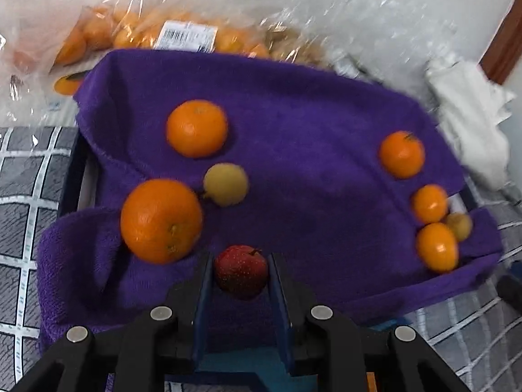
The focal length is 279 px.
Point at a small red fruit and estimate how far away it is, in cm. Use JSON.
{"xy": [242, 271], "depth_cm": 11.4}
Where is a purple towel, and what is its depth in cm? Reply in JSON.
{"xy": [312, 129], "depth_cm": 23.1}
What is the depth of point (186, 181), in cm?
17.0
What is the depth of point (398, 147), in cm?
20.6
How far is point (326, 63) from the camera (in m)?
0.266
